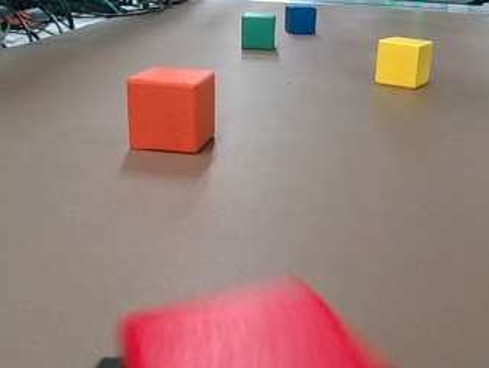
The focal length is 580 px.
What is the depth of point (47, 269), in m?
0.24
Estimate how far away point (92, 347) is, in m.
0.20
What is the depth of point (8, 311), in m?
0.21
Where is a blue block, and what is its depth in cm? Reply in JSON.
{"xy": [299, 17], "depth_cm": 109.3}
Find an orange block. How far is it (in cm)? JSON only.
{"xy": [171, 102], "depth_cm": 38.4}
